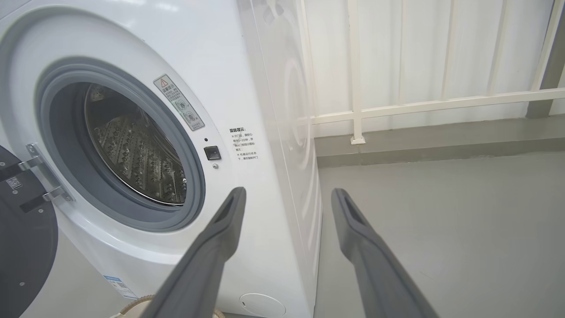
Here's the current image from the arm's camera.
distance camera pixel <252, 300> roughly 45.7 cm
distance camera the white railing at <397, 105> roughly 99.7 cm
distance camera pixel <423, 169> roughly 89.8 cm
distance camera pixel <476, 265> roughly 51.3 cm
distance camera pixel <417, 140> roughly 101.7 cm
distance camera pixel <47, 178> roughly 40.7 cm
